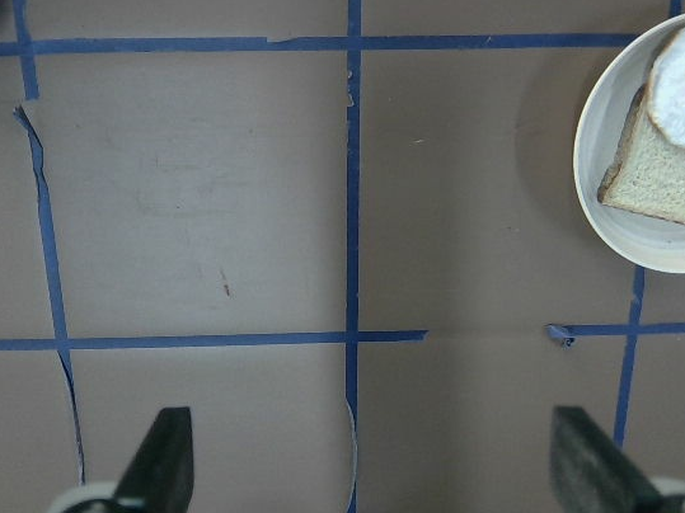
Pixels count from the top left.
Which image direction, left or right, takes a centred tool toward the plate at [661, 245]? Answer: right
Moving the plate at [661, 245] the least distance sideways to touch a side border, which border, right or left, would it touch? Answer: right
